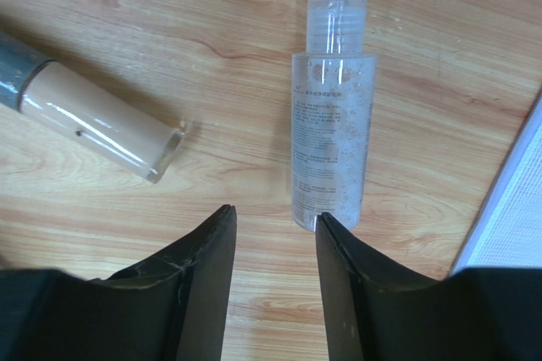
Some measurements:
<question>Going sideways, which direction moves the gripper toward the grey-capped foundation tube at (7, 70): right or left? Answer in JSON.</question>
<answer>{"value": "left"}</answer>
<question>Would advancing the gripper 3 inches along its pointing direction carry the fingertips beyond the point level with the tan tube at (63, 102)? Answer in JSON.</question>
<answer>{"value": true}</answer>
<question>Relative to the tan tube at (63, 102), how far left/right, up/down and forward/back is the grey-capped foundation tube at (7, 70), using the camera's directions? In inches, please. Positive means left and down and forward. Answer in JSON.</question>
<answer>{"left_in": 0.8, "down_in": -0.5, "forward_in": -0.3}</answer>
